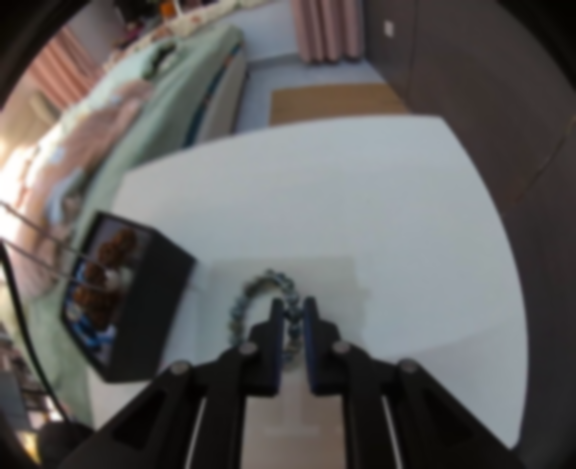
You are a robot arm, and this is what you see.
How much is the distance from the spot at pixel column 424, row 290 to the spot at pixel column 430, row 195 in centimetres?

approx. 8.3 centimeters

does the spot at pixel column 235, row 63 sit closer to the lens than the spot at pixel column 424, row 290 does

no

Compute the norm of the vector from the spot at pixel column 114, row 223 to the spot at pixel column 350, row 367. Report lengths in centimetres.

approx. 21.9 centimeters

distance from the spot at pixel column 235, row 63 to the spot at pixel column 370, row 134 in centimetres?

approx. 114.7 centimeters

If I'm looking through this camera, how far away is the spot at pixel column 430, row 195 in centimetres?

approx. 15.9 centimeters

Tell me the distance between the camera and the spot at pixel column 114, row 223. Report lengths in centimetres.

approx. 16.1 centimeters

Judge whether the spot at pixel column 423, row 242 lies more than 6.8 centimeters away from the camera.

yes

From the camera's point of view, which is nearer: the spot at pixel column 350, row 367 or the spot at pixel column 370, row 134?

the spot at pixel column 350, row 367

